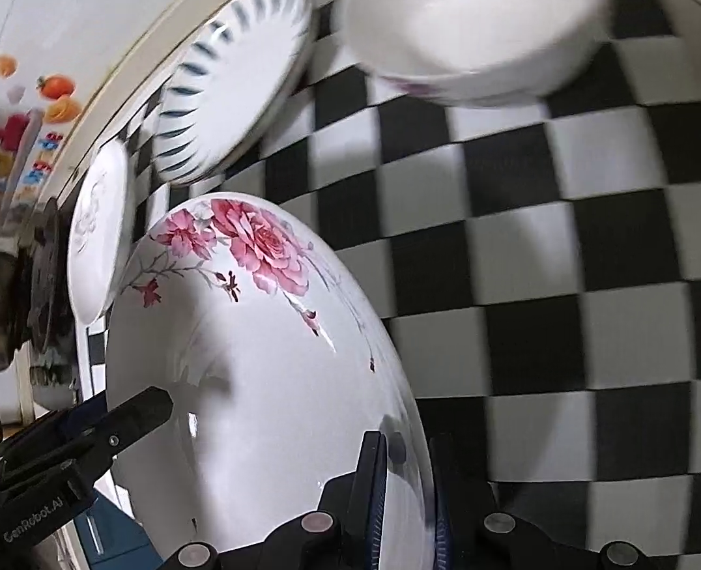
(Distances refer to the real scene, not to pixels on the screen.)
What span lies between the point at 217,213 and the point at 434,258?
91 mm

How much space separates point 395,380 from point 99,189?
0.498m

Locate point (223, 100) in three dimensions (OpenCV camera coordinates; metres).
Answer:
(-0.103, -0.148, 0.286)

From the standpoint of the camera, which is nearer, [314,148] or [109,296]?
[314,148]

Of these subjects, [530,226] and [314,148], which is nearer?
[530,226]

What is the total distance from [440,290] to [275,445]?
9.8 cm

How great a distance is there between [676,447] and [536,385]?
63mm

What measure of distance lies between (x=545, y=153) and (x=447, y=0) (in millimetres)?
113

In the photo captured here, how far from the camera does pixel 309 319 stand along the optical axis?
0.143 metres

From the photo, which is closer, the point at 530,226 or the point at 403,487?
the point at 403,487

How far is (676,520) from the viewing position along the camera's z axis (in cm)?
9.5

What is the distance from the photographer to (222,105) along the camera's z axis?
28.5cm

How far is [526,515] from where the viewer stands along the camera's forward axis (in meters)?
0.133

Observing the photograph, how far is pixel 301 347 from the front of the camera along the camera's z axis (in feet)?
0.485

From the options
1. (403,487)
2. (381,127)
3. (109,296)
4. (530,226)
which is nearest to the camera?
(403,487)

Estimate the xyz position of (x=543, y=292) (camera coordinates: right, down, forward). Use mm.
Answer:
(73, 1, 141)

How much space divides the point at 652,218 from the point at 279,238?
133 millimetres

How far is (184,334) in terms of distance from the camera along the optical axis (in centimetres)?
18.9

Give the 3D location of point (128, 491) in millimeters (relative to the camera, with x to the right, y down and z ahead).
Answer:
(-133, 110, 183)

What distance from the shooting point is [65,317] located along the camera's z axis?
18.52 inches

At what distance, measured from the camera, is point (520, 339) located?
0.473ft

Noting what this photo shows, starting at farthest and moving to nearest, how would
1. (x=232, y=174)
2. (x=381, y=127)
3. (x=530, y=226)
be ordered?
1. (x=232, y=174)
2. (x=381, y=127)
3. (x=530, y=226)

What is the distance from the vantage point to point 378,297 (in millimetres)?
185
